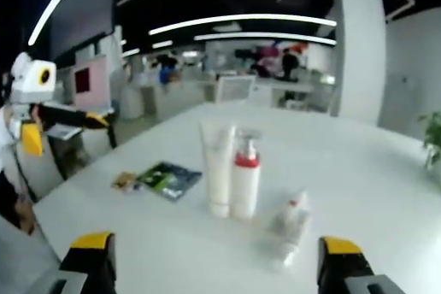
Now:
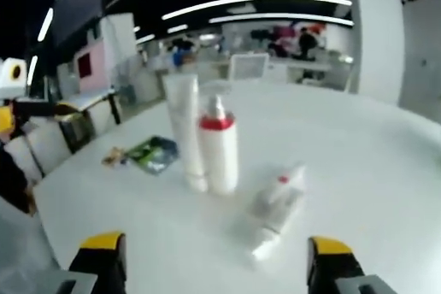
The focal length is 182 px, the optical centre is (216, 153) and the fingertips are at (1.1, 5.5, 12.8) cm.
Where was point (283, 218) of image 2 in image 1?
[298, 234]
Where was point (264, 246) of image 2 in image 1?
[289, 257]
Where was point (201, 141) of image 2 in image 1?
[231, 176]
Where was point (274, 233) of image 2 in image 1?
[295, 246]
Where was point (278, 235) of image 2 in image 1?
[298, 247]
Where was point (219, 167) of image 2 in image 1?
[245, 197]
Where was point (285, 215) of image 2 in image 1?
[300, 232]
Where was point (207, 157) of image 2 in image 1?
[235, 189]
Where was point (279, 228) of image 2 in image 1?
[297, 242]
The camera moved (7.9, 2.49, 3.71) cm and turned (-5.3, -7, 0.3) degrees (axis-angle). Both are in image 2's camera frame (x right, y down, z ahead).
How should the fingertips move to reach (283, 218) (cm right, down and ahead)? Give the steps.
Match in image 1: (298, 234)
Lens distortion: too large to triangulate
Depth by eye: about 20.4 cm
Right of the camera: about 8.2 cm
Down from the camera: about 8.0 cm
From the fingertips = (right, down, depth) - fingertips = (8.2, 8.0, 20.4) - (1.1, 5.5, 12.8) = (7.1, 2.5, 7.6) cm
Would the fingertips close on that exact spot? no
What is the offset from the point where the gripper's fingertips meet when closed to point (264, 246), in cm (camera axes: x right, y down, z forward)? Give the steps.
Match in image 1: (289, 257)
Lens distortion: too large to triangulate
Depth by eye: about 17.9 cm
Right of the camera: about 5.3 cm
Down from the camera: about 10.3 cm
From the fingertips = (right, down, depth) - fingertips = (5.3, 10.3, 17.9) - (1.1, 5.5, 12.8) = (4.2, 4.8, 5.1) cm
Would the fingertips close on that exact spot? no
